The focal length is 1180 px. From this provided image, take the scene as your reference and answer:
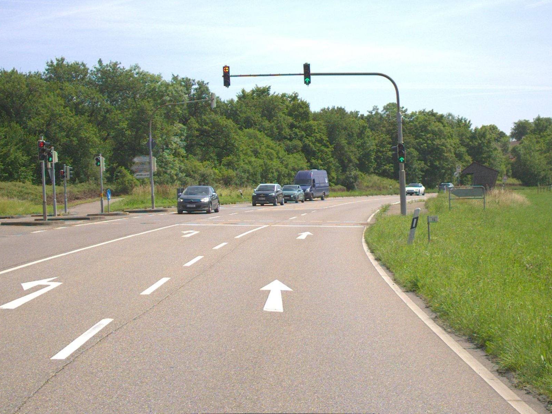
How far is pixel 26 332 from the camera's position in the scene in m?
12.2

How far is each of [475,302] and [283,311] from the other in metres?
2.40

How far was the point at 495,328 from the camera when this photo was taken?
1153 cm

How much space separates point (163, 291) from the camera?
17.1 metres

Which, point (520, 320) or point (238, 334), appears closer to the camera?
point (520, 320)

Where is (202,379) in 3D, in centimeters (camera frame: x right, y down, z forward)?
(-59, 137, 942)

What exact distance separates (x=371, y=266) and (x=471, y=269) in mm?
4460

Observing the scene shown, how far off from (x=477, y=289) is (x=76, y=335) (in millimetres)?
5795

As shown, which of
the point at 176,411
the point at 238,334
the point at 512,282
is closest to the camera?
the point at 176,411

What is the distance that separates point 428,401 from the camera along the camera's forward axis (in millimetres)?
8619

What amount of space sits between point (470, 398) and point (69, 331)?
5.03 m

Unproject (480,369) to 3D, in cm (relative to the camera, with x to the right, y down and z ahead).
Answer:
(175, 138, 1015)

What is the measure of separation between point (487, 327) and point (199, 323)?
3265 mm

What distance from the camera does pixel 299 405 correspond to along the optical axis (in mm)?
8338

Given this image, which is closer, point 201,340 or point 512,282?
point 201,340

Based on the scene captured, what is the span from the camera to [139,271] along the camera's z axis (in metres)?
20.9

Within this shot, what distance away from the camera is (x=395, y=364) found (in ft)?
33.9

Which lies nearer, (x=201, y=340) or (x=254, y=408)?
(x=254, y=408)

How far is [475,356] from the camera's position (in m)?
11.0

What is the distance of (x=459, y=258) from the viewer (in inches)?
824

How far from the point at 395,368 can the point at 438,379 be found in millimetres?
516

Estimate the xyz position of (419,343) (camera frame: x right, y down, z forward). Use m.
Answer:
(1.43, 1.35, 11.80)

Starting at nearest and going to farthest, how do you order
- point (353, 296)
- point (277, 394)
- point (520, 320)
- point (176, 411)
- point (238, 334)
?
point (176, 411) → point (277, 394) → point (520, 320) → point (238, 334) → point (353, 296)
